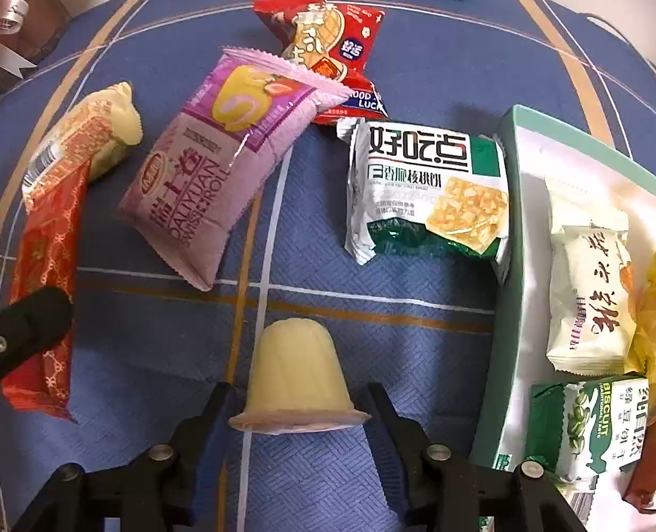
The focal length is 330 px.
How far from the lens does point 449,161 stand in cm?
11.8

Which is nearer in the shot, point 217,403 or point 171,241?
point 217,403

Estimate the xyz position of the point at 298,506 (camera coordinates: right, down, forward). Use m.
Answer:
(-0.010, 0.096, 0.105)

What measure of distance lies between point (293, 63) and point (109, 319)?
14.6 cm

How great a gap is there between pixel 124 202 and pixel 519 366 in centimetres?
18.5

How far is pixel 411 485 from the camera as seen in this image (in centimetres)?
6.3

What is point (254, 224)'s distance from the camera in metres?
0.140

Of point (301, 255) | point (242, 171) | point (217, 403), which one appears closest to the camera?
point (217, 403)

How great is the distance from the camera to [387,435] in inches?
3.21

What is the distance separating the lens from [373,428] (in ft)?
0.309

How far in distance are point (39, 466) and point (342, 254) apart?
21.1 centimetres

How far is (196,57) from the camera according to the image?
17.9cm

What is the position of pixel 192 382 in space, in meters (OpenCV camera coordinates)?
(-0.056, 0.048, 0.121)

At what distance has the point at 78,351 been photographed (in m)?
0.126

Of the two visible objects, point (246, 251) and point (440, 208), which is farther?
point (246, 251)

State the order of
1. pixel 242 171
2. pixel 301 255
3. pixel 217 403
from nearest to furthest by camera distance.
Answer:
1. pixel 217 403
2. pixel 242 171
3. pixel 301 255

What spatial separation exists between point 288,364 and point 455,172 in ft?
0.306

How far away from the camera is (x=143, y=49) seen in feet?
0.628

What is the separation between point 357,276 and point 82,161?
0.521 feet

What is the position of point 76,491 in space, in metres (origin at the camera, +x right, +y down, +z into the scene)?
(-0.057, 0.050, 0.044)

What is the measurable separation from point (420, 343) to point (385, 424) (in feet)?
0.148

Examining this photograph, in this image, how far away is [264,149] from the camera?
11.6 cm
